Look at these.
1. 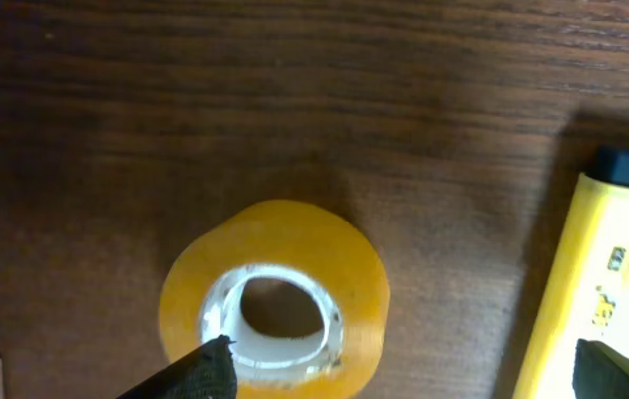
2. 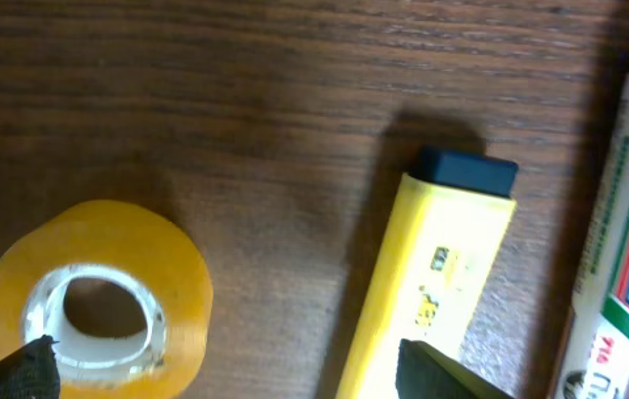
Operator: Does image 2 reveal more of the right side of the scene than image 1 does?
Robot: yes
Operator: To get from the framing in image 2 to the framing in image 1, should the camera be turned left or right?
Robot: left
